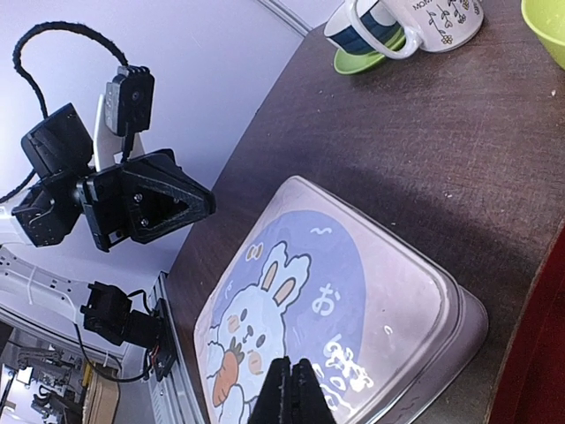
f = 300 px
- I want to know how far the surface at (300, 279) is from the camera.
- about 6.7 inches
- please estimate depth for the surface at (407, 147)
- about 9.4 inches
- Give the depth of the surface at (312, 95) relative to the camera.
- about 17.7 inches
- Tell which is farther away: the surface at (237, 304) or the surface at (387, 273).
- the surface at (237, 304)
